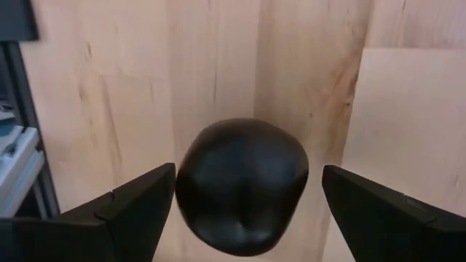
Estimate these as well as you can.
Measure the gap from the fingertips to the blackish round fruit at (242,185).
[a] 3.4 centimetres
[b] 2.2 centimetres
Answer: b
